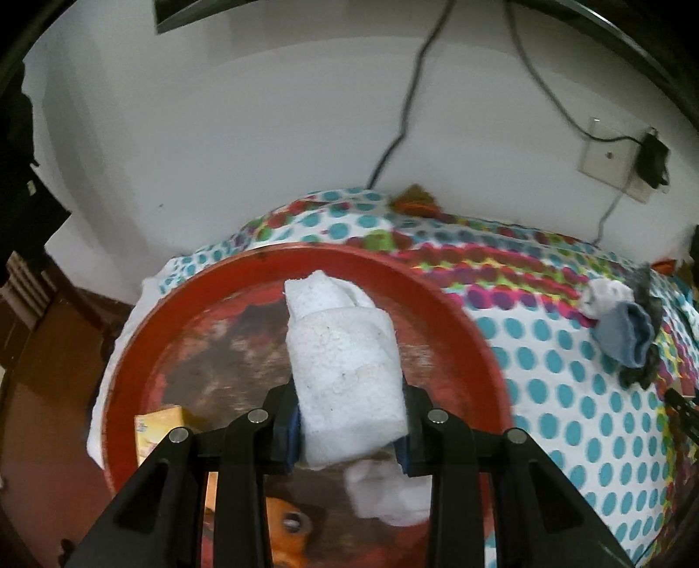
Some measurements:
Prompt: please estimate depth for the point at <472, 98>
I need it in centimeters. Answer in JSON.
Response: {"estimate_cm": 22.7}

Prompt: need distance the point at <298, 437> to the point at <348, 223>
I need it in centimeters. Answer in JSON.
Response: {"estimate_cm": 26.0}

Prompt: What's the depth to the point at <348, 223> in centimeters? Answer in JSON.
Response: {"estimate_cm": 30.3}

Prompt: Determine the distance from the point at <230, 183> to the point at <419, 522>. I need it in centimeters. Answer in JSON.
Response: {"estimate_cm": 49.3}

